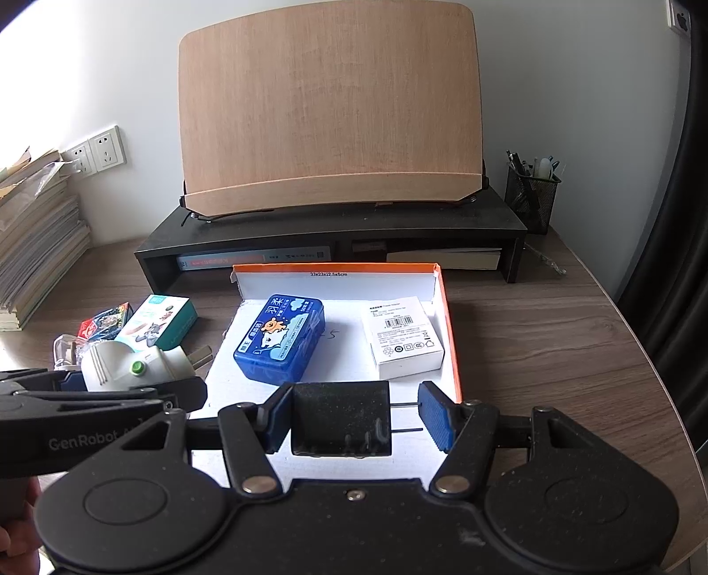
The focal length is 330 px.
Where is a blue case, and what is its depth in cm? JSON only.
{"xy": [276, 350], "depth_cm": 27.4}
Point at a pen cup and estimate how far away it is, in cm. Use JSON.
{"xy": [534, 210], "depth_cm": 44.9}
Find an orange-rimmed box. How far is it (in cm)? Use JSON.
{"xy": [345, 288], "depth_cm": 35.5}
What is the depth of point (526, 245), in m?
0.44
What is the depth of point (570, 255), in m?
0.42
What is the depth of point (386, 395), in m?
0.13
